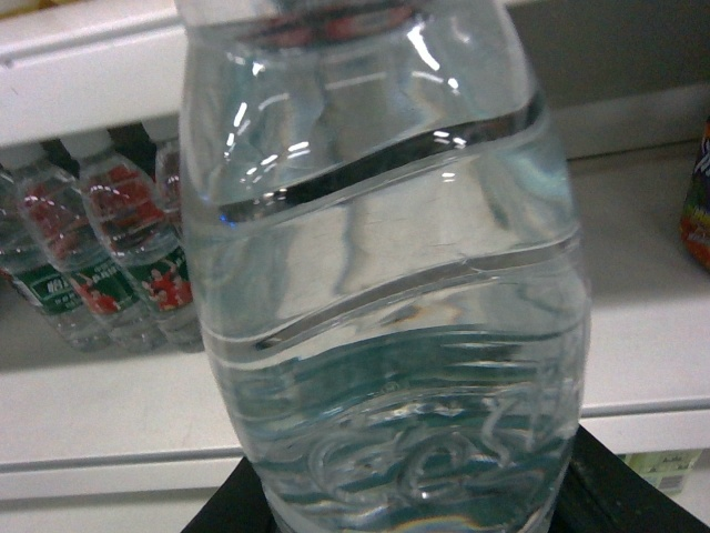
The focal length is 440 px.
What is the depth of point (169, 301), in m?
0.39
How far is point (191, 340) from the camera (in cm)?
42.7
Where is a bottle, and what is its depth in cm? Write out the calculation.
Position in the image: (131, 228)
Opposite edges: (111, 253), (170, 226)
Span in the image = sqrt((170 - 111)**2 + (253 - 226)**2) = 65 px
Real span ~ 5.5 cm
Distance from the camera = focal length * real span / span in the image = 440 * 5.5 / 65 = 37.2 cm
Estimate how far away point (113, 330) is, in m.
0.43
